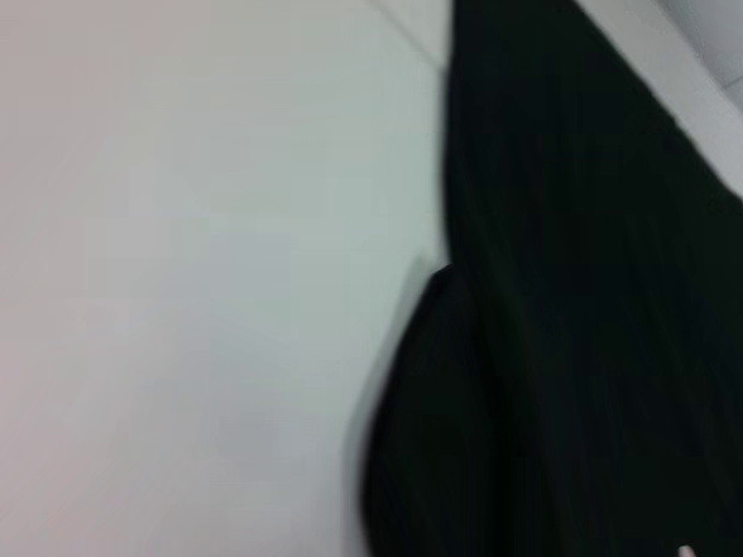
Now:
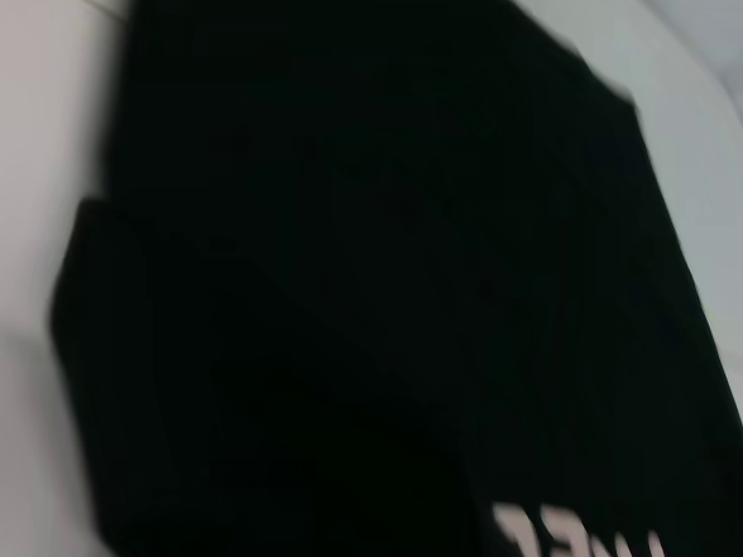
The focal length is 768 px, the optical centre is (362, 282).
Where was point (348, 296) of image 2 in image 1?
[613, 352]
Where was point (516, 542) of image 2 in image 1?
out of view
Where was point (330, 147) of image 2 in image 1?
[599, 237]
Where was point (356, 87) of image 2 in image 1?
[614, 200]
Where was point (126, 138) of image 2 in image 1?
[485, 184]
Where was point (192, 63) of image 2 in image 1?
[520, 146]
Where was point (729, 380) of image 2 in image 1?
out of view
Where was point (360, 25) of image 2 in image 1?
[615, 155]
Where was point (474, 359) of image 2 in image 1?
[696, 443]
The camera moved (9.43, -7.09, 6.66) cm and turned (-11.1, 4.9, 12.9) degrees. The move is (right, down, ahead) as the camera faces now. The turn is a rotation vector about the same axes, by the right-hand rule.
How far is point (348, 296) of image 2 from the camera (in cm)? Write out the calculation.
Match in image 1: (613, 352)
Lens distortion: small
Corrected for the turn = (613, 352) rotated by (11.1, -4.9, -12.9) degrees = (537, 154)
Shift in x = 537 − 348 = 189 px
Pixels from centre = 537 − 362 = 175 px
Depth = (focal length × move right − pixels from centre × move ahead) ÷ shift = (768 × 9.43 − 175 × 6.66) ÷ 189 = (7242.24 − 1165.5) ÷ 189 = 6076.74 ÷ 189 = 32.2 cm
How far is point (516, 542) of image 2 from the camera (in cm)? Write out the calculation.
Match in image 1: out of view, so can't triangulate
Estimated depth ≈ 32.6 cm
